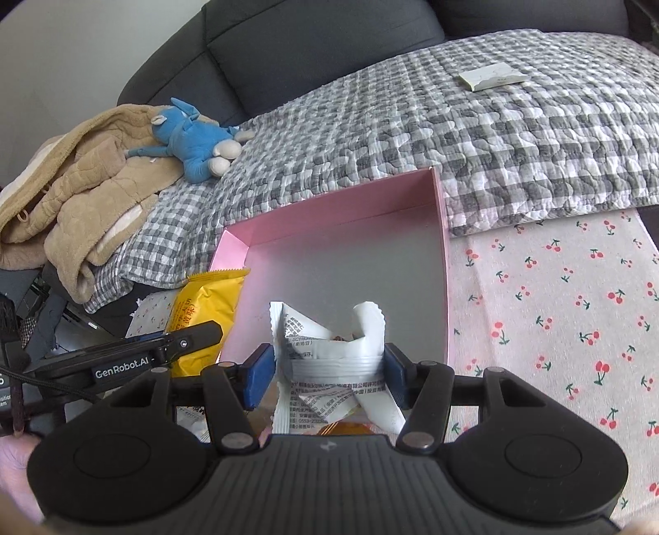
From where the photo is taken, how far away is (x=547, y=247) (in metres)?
0.222

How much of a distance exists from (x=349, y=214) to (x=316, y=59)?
53.7 cm

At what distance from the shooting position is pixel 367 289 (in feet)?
0.884

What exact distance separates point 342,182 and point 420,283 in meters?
0.151

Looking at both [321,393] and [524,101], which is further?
[524,101]

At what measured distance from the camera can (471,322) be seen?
0.225 m

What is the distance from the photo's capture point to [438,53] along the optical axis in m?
0.452

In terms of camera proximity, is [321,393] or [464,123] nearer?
[321,393]

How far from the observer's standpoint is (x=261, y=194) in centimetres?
39.7

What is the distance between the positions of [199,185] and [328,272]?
49.1 centimetres

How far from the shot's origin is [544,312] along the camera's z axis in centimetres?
19.4

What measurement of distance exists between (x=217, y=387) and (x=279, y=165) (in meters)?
0.392

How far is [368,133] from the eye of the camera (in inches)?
13.29

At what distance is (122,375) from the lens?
13.5cm

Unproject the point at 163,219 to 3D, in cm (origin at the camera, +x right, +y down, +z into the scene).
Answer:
(-34.1, -12.6, 56.8)

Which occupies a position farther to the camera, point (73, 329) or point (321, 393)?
point (73, 329)

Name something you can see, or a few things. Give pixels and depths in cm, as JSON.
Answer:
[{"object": "crumpled white snack packet", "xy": [330, 342], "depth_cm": 12.8}, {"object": "cherry-print tablecloth", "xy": [556, 329], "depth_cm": 18.2}, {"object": "tan blanket", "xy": [82, 185], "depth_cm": 65.5}, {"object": "yellow packet", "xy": [206, 305], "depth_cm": 22.6}]

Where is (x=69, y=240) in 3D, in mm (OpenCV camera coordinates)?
(-657, -101, 572)
